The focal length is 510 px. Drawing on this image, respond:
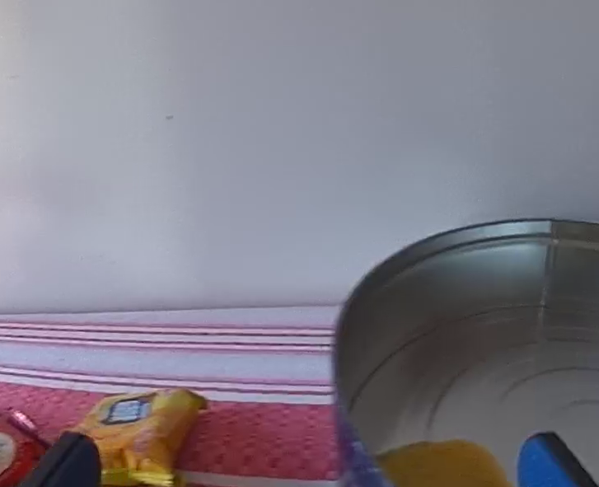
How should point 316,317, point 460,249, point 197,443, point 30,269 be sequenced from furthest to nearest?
point 30,269 > point 316,317 > point 460,249 > point 197,443

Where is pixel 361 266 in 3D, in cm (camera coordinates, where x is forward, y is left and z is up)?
(34.2, -4.2, -1.6)

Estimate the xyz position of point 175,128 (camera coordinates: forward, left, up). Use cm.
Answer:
(31.6, 8.0, 7.6)

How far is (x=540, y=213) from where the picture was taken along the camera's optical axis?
0.314 meters

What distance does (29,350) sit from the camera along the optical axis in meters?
0.323

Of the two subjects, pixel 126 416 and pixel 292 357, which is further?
pixel 292 357

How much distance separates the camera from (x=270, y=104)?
12.02 inches

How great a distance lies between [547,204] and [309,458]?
22.6 cm

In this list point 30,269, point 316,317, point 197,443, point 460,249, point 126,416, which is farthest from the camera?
point 30,269

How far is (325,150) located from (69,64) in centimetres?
18.3

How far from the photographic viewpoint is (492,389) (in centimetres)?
24.6

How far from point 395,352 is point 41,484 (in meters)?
0.211

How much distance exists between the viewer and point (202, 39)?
0.292 m

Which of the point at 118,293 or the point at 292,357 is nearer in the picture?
the point at 292,357

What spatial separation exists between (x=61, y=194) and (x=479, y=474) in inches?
12.74

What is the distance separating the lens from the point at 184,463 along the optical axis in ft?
0.727

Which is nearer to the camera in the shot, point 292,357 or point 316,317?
point 292,357

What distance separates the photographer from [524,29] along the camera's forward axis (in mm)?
268

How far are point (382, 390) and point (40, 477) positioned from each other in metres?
0.192

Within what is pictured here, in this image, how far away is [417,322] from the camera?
0.275 metres

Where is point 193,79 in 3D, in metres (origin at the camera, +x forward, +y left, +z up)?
(0.303, 0.067, 0.104)

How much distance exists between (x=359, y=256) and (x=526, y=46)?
178 mm

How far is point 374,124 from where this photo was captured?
0.996 ft
